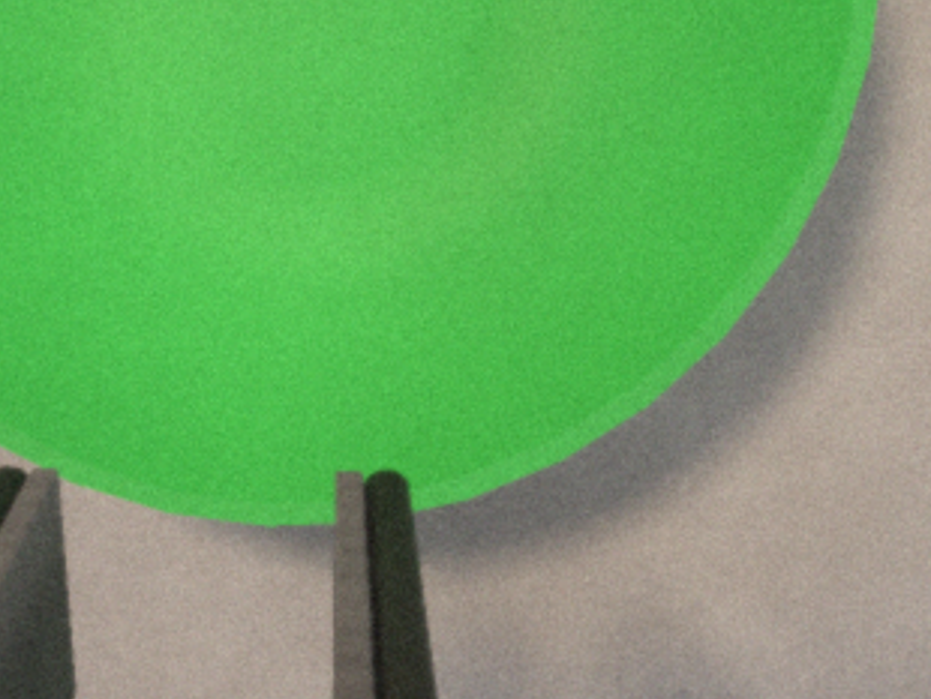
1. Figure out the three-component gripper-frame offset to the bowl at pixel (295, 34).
Shift 0.4 cm to the right, 3.1 cm up and 10.2 cm forward.
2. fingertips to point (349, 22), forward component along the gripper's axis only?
10.2 cm or so.
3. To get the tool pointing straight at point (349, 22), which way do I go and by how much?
Go 1.3 cm to the right and 3.3 cm up.
